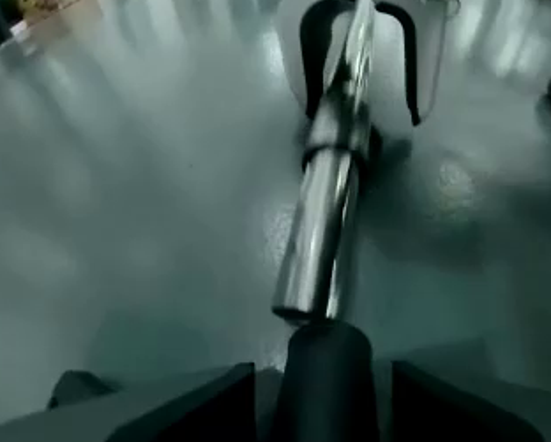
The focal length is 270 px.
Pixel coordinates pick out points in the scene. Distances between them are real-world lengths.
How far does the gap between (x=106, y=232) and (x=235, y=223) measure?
0.100 m

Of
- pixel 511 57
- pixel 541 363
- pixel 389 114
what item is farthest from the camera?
pixel 511 57

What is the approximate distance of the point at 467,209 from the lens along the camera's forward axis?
0.506 ft

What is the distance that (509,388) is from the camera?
9.2 centimetres

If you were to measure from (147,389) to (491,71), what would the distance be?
476 millimetres

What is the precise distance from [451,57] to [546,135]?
16.7 centimetres

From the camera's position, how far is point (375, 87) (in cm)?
24.4

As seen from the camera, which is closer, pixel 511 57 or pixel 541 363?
pixel 541 363

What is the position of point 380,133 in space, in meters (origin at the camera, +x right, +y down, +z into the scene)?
(0.085, -0.074, 0.204)

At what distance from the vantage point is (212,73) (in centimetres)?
29.5

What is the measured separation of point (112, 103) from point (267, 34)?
0.748 ft

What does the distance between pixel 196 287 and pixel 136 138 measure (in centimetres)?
17.1

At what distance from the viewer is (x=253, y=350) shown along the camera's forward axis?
0.128 metres

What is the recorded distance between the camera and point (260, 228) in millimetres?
168

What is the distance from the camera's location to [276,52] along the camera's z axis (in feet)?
1.011

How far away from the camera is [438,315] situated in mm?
122

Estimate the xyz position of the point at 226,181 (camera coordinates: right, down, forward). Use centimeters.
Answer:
(-3.5, -2.9, 19.4)

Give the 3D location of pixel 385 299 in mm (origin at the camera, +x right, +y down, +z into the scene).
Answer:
(59, 43, 133)

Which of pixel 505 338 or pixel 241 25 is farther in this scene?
pixel 241 25

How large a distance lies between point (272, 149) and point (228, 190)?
49 mm

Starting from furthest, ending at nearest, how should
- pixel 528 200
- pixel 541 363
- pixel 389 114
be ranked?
pixel 389 114, pixel 528 200, pixel 541 363

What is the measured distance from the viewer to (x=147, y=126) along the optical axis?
0.252 meters

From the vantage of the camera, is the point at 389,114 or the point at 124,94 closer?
the point at 389,114
